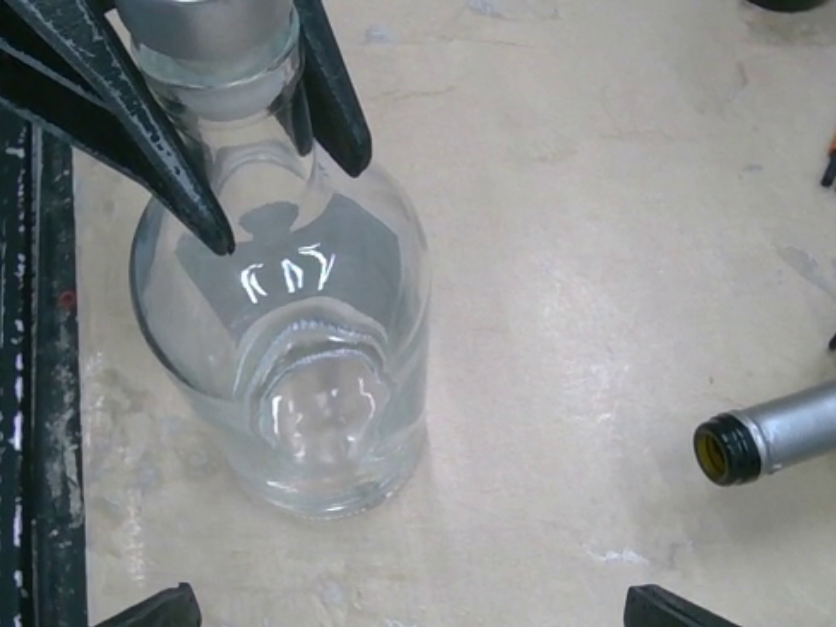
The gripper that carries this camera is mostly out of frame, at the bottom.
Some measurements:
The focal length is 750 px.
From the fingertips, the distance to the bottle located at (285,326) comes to 3 in.
